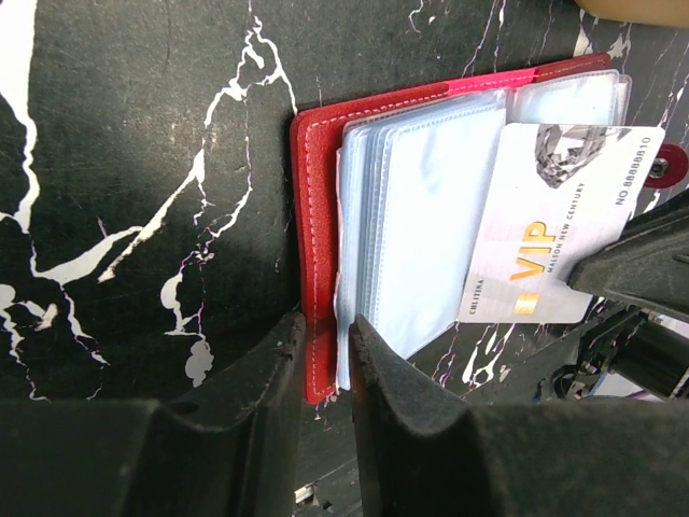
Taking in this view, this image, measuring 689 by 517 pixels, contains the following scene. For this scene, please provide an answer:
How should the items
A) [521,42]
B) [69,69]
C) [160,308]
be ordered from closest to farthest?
1. [69,69]
2. [160,308]
3. [521,42]

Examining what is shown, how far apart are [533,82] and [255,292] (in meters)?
0.12

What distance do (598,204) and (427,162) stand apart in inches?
2.95

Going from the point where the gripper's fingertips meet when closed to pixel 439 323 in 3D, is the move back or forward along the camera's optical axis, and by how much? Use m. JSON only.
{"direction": "forward", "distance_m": 0.036}

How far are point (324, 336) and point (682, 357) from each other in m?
0.41

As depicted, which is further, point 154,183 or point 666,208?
point 666,208

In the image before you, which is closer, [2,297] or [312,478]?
[2,297]

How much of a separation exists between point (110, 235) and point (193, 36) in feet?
0.15

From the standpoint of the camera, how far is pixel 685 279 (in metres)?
0.18

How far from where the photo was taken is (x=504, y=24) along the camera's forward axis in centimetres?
15.2

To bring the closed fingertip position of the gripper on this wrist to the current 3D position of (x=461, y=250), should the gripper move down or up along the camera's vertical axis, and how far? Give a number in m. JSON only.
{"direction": "up", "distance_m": 0.022}

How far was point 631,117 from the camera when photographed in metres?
0.25

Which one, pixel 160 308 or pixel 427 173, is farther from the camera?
pixel 427 173

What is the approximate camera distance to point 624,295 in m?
0.18

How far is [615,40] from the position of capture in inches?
8.03

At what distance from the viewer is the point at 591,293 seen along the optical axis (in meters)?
0.18

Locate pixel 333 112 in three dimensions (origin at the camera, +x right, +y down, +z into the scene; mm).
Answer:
(-3, -37, 119)

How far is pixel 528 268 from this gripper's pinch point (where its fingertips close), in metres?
0.09

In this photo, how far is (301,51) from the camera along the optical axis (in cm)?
10.9

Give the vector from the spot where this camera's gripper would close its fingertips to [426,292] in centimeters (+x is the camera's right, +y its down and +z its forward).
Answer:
(3.6, -0.7, 1.8)

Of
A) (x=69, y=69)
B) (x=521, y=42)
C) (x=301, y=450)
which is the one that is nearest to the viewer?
(x=69, y=69)

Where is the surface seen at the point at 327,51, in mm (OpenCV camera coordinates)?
(-4, -51, 114)

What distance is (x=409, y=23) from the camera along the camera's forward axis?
0.13 metres

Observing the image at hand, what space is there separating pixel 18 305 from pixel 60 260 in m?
0.01

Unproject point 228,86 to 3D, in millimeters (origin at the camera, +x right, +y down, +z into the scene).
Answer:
(-25, -38, 102)

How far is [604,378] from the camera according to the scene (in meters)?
0.47
